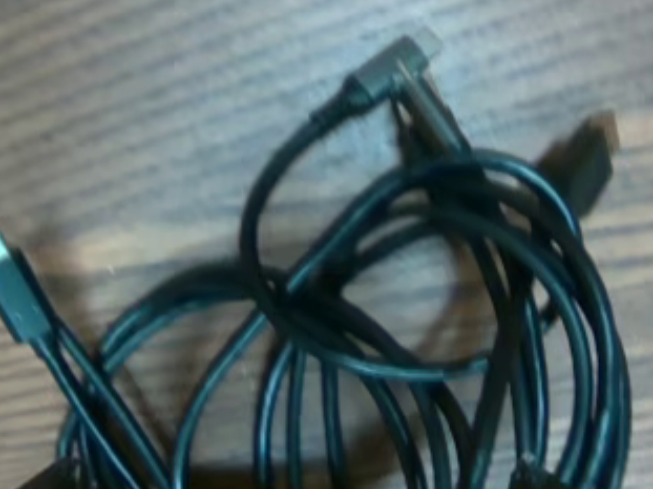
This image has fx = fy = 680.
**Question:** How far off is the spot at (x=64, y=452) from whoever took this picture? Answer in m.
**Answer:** That's 0.195 metres.

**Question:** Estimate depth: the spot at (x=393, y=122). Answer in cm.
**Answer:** I'd estimate 19.8 centimetres.

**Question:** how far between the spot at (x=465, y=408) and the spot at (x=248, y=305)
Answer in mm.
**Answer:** About 70 millimetres apart.

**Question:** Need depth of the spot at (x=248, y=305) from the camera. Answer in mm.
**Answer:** Somewhere near 199 millimetres.

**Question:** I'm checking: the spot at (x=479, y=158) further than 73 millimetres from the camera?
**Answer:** Yep.

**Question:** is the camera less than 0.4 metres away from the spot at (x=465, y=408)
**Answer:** Yep.

